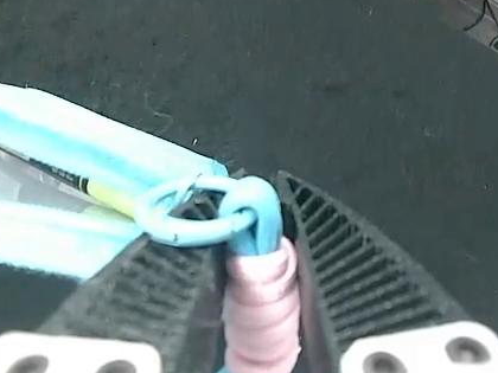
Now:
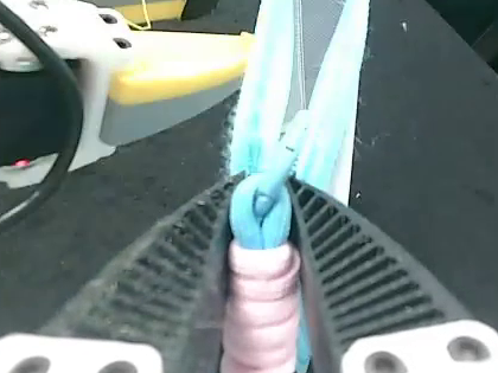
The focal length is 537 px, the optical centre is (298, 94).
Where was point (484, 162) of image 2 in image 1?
[332, 55]
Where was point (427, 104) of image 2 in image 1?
[257, 12]
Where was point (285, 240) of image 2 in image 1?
moved
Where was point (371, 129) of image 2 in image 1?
[199, 63]
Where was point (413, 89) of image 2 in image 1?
[238, 0]
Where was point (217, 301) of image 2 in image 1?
on the gripper
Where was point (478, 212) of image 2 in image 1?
[334, 111]
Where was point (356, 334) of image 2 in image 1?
on the gripper
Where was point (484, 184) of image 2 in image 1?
[336, 78]
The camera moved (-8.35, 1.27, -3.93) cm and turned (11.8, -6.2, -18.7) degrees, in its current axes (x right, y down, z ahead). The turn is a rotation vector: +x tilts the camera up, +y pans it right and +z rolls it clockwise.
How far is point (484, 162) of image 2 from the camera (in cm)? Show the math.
Same point in image 1: (332, 55)
Lens distortion: small
With the camera's turn undone = (332, 55) rotated by (-11.8, 6.2, 18.7) degrees = (383, 187)
Disparity in x = 383 - 484 = -101 px
Pixels from centre = 383 - 298 = 85 px
Depth = (focal length * move right - pixels from centre * move ahead) / disparity = (537 * (-8.35) - 85 * (-3.93)) / (-101) = (-4483.95 - (-334.05)) / (-101) = -4149.9 / (-101) = 41.1 cm
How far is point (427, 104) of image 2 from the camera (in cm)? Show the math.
Same point in image 1: (257, 12)
Lens distortion: small
With the camera's turn undone = (257, 12) rotated by (-11.8, 6.2, 18.7) degrees = (325, 122)
Disparity in x = 325 - 427 = -102 px
Pixels from centre = 325 - 298 = 27 px
Depth = (focal length * move right - pixels from centre * move ahead) / disparity = (537 * (-8.35) - 27 * (-3.93)) / (-102) = (-4483.95 - (-106.11)) / (-102) = -4377.84 / (-102) = 42.9 cm
